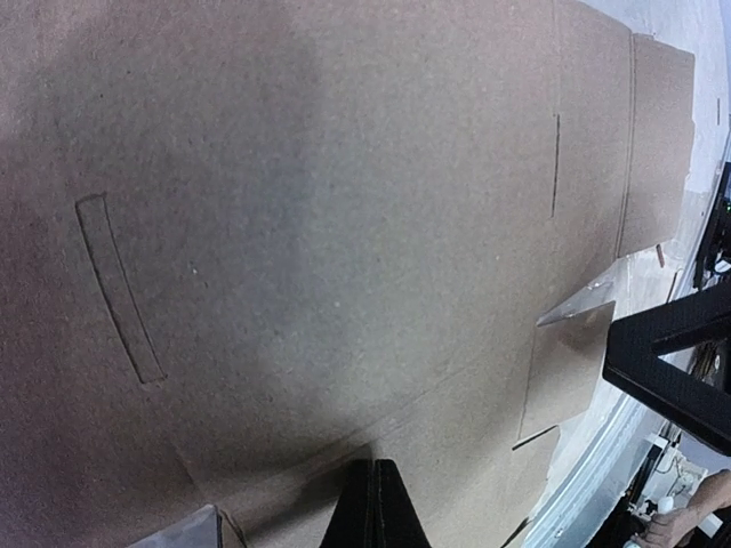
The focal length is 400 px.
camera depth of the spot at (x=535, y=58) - 9 cm
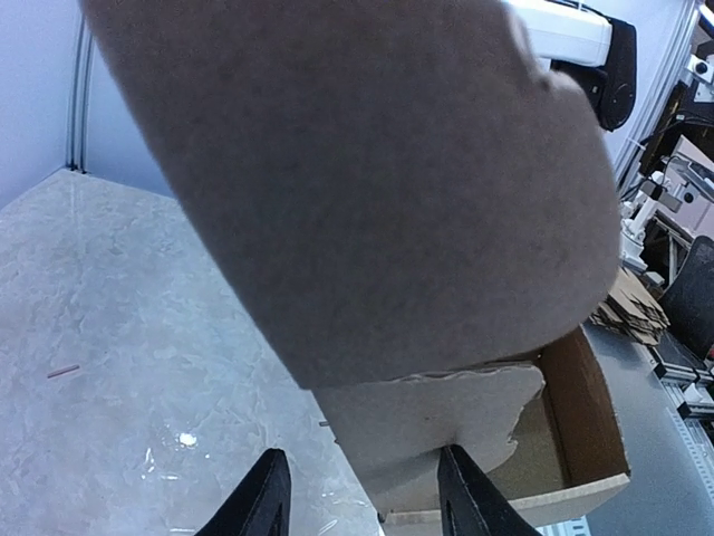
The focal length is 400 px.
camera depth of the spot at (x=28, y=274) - 36 cm
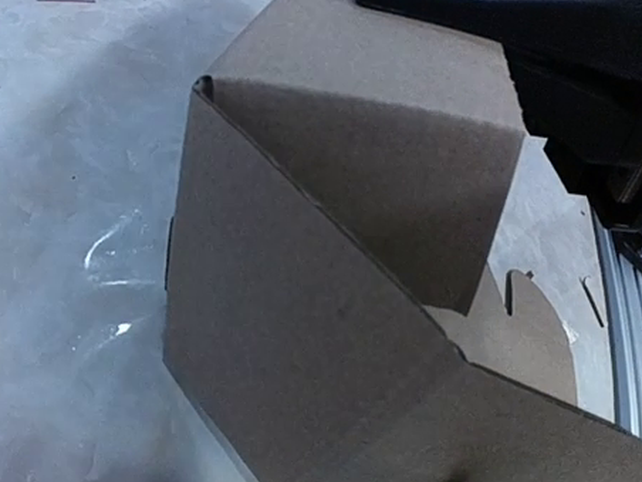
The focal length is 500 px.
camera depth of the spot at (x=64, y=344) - 15 cm
